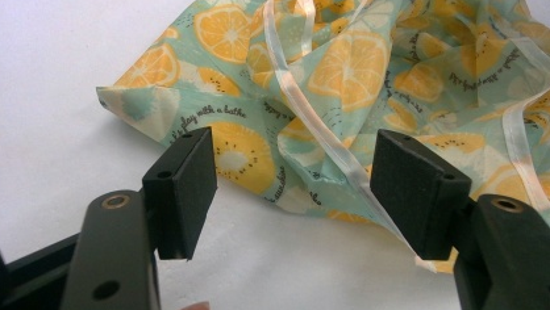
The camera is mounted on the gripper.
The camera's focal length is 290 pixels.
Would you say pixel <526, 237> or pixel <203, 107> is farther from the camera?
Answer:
Pixel <203, 107>
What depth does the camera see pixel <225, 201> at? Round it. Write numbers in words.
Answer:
Seventeen centimetres
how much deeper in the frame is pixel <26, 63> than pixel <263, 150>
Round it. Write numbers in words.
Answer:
Three centimetres
